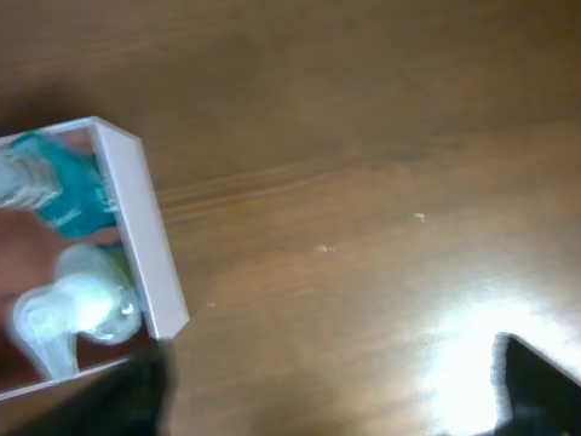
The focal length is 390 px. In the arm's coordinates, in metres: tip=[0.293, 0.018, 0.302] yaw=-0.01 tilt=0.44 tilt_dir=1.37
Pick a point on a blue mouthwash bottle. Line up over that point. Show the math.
Blue mouthwash bottle: pixel (39, 177)
Going straight down, the gripper lands at: (294, 251)
Gap right in the picture ≈ -0.157 m
Gap up in the picture ≈ 0.058 m
Picture right, in the arm's axes = (cos(yaw), sin(yaw)) = (cos(-0.01), sin(-0.01)) = (1.000, -0.010)
Picture up, in the arm's axes = (-sin(yaw), cos(yaw)) = (0.010, 1.000)
Move = gap right × picture right + gap up × picture up = -0.157 × (1.000, -0.010) + 0.058 × (0.010, 1.000) = (-0.156, 0.060) m
Target = tip + move = (0.293, 0.018) + (-0.156, 0.060) = (0.137, 0.078) m
Length of the move = √((-0.156)² + 0.060²) = 0.167 m
Already lined up (within 0.02 m)? 0.167 ≥ 0.02, so no
